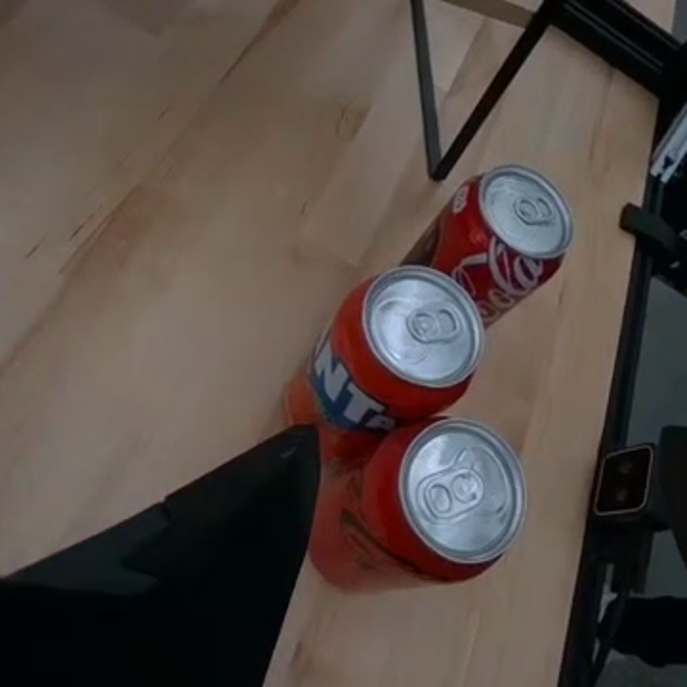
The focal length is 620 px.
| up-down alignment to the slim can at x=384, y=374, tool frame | 1.4 inches down |
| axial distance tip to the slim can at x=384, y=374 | 5.0 inches |
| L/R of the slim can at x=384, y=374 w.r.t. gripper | left |
